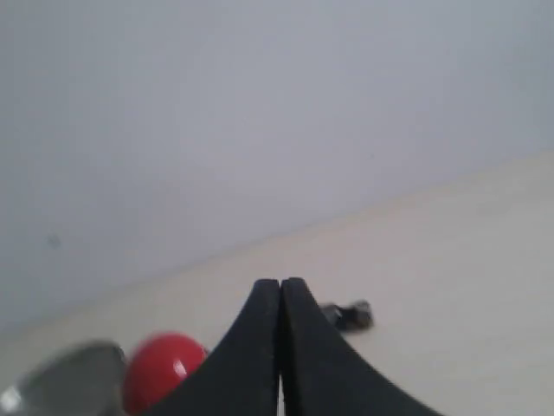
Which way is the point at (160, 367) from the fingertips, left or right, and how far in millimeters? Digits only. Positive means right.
-112
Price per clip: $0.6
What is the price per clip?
$0.6
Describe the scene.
A blurry view shows a pale surface with a plain grey backdrop behind it. A rounded red object sits at the lower left beside a dark grey, bowl-like shape, and a small dark object lies further back near the middle. The dark, pointed tips of a gripper reach up from the bottom edge.
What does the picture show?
A dark gripper points over a pale surface holding a rounded red object, a dark grey bowl-like shape and a small dark object.
